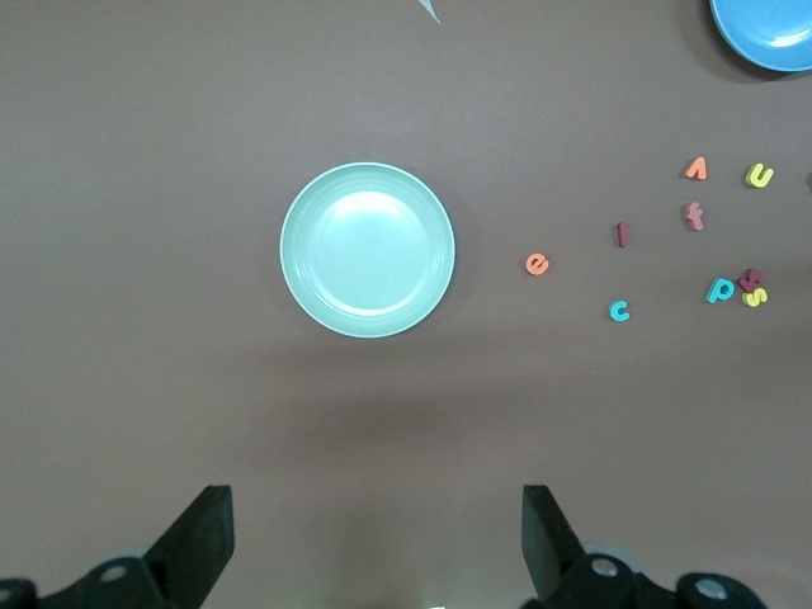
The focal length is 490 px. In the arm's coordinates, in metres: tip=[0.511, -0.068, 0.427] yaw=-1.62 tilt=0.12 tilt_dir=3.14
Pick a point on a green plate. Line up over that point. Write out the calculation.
Green plate: at (368, 235)
Spot straight below the gripper: (399, 289)
Gap right in the picture ~ -0.034 m
Gap up in the picture ~ 0.063 m
Picture right, in the arm's axes = (cos(yaw), sin(yaw)) = (cos(-1.62), sin(-1.62)) = (-0.049, -0.999)
Picture up, in the arm's axes = (-sin(yaw), cos(yaw)) = (0.999, -0.049)
Move = gap right * picture right + gap up * picture up = -0.034 * (-0.049, -0.999) + 0.063 * (0.999, -0.049) = (0.065, 0.031) m
Goal = tip + move = (0.511, -0.068) + (0.065, 0.031) = (0.576, -0.037) m
Length of the move = sqrt(0.065**2 + 0.031**2) = 0.072 m
Already lined up (within 0.02 m)? 0.072 >= 0.02, so no
